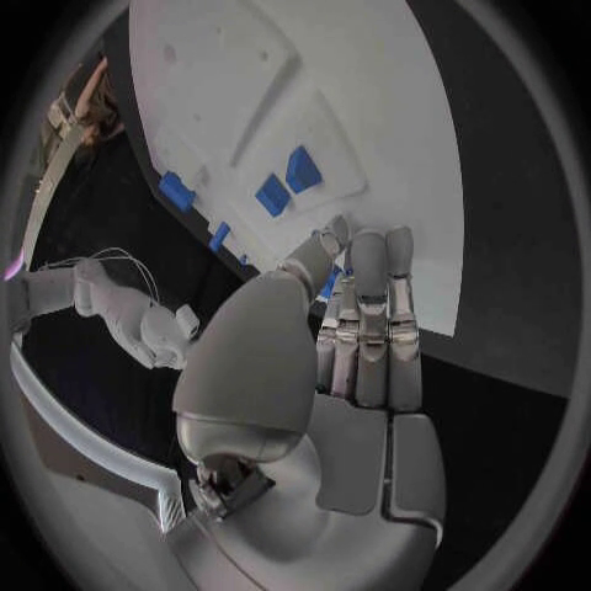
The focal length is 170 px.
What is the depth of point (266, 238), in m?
0.223
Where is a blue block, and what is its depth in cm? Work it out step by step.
Pixel: (302, 172)
Edge pixels: (291, 155), (309, 187)
Apparent span = sqrt((309 - 291)^2 + (187 - 155)^2) = 37 px
Physical span: about 1.9 cm
Distance from the camera = focal length * physical span / apparent span = 170 * 1.9 / 37 = 8.7 cm
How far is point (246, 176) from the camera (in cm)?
13.2
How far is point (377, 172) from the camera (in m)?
0.079
